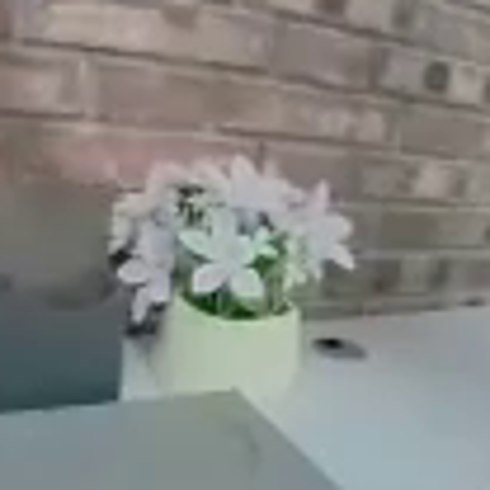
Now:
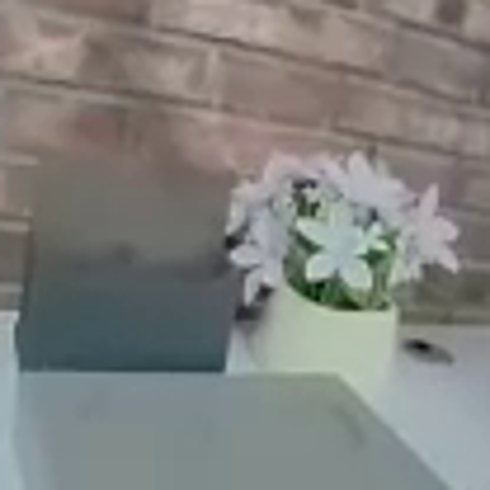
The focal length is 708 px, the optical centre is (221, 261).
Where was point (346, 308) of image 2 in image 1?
[242, 317]
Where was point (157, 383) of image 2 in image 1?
[42, 420]
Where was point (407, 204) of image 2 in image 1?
[296, 205]
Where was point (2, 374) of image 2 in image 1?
out of view
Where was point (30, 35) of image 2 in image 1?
out of view
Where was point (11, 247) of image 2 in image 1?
out of view
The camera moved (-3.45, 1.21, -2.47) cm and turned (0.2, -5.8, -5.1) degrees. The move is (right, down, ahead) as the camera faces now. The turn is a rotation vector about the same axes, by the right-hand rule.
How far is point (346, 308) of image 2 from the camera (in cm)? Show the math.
Match in image 1: (242, 317)
Lens distortion: small
Without the rotation = (242, 317) rotated by (-0.2, 5.8, 5.1) degrees = (309, 325)
Disparity in x = 309 − 346 = -37 px
Pixels from centre = 309 − 221 = 88 px
Depth = (focal length × move right − pixels from centre × move ahead) ÷ disparity = (708 × (-3.45) − 88 × (-2.47)) ÷ (-37) = (-2442.6 − (-217.36)) ÷ (-37) = -2225.24 ÷ (-37) = 60.1 cm
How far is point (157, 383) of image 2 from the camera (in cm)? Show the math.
Match in image 1: (42, 420)
Lens distortion: too large to triangulate
Depth by eye ≈ 45.9 cm
